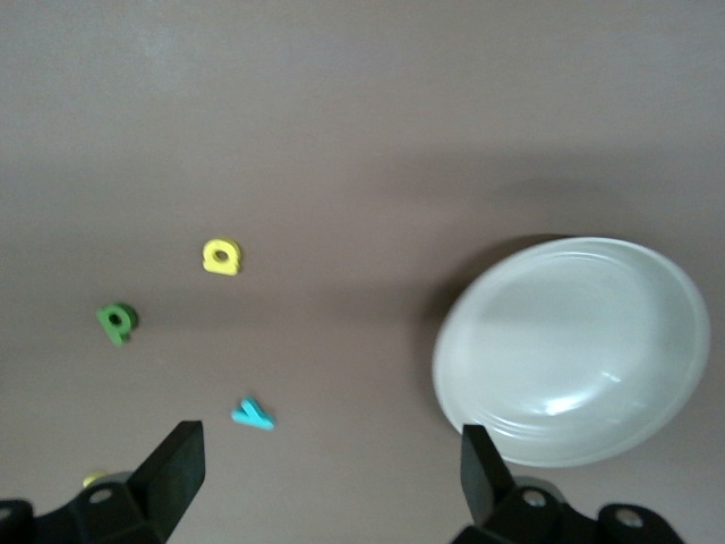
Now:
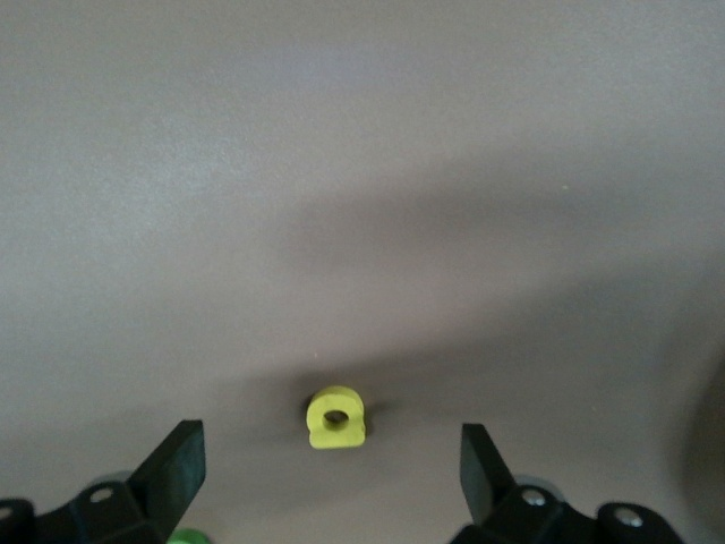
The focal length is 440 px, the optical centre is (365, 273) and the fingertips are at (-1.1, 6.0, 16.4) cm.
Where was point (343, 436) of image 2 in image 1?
[224, 267]
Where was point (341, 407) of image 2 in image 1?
[226, 250]
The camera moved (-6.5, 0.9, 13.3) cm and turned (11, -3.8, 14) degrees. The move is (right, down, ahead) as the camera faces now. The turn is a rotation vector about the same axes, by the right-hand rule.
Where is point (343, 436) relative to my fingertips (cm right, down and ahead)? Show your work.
In image 1: (224, 267)
Lens distortion: small
Without the rotation = (224, 267) rotated by (-11, 3.8, -14) degrees = (266, 382)
Parallax in x = 266 - 343 = -77 px
Pixels from centre = 266 - 365 = -99 px
Depth = (focal length * move right - pixels from centre * move ahead) / parallax = (440 * (-6.5) - (-99) * 13.3) / (-77) = (-2860 - (-1316.7)) / (-77) = -1543.3 / (-77) = 20.0 cm
Right of the camera = (x - centre x) * depth / focal length = (343 - 365) * 20.0 / 440 = -1.0 cm
Down from the camera = (y - centre y) * depth / focal length = (436 - 273) * 20.0 / 440 = 7.4 cm
Offset = (right, down, depth) - fingertips = (-1.0, 7.4, 20.0) - (-1.1, 6.0, 16.4) = (0.1, 1.4, 3.6) cm
Is that point where the fingertips would close? no
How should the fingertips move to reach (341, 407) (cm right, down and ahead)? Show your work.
In image 1: (226, 250)
Lens distortion: small
Without the rotation = (226, 250) rotated by (-11, 3.8, -14) degrees = (264, 365)
Parallax in x = 264 - 341 = -77 px
Pixels from centre = 264 - 365 = -101 px
Depth = (focal length * move right - pixels from centre * move ahead) / parallax = (440 * (-6.5) - (-101) * 13.3) / (-77) = (-2860 - (-1343.3)) / (-77) = -1516.7 / (-77) = 19.7 cm
Right of the camera = (x - centre x) * depth / focal length = (341 - 365) * 19.7 / 440 = -1.1 cm
Down from the camera = (y - centre y) * depth / focal length = (407 - 273) * 19.7 / 440 = 6.0 cm
Offset = (right, down, depth) - fingertips = (-1.1, 6.0, 19.7) - (-1.1, 6.0, 16.4) = (0.0, 0.0, 3.3) cm
Is that point where the fingertips would close? no
